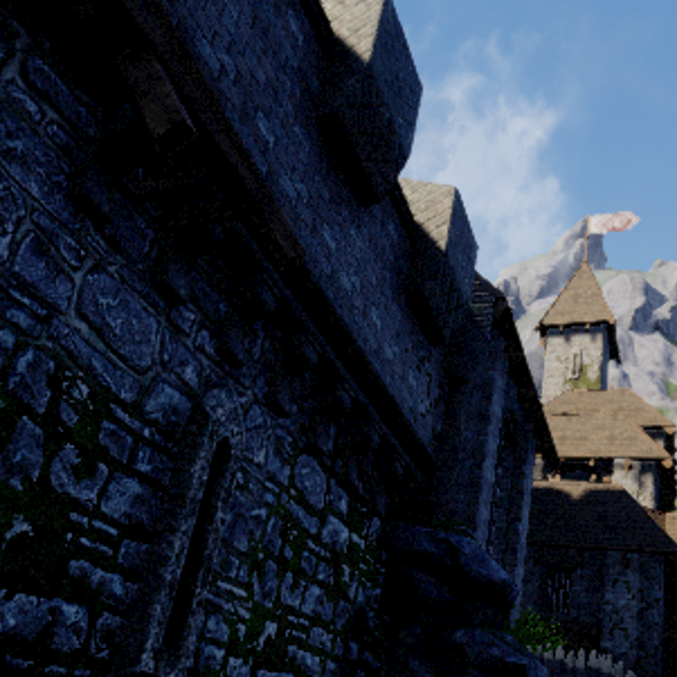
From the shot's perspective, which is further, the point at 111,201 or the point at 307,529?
the point at 307,529

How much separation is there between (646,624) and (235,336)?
20.0 metres

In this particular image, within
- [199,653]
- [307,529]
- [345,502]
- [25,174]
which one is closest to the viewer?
[25,174]

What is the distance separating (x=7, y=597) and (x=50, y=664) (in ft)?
2.11

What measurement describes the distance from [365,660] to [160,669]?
4299 millimetres

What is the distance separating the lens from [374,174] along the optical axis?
8.65m

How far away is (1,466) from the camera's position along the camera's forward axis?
173 inches

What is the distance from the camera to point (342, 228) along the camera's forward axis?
8.53m

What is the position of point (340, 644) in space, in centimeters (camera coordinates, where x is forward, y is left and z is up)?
(867, -2, -390)

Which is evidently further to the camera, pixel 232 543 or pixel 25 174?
pixel 232 543

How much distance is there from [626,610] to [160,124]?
22.4m

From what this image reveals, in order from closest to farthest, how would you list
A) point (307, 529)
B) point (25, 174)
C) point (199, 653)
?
point (25, 174) → point (199, 653) → point (307, 529)

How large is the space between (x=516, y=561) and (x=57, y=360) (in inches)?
559

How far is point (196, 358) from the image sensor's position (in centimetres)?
643

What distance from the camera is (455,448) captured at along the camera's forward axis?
11.5 m

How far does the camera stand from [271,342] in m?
7.65

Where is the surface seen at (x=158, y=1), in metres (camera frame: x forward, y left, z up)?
(5.63, 1.34, 2.38)

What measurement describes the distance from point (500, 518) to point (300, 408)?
1003cm

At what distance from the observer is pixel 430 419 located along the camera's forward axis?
11.1 meters

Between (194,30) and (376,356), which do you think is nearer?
(194,30)

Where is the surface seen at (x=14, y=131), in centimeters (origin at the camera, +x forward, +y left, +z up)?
(484, 214, 131)

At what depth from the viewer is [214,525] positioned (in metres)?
6.20

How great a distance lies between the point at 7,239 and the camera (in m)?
4.67
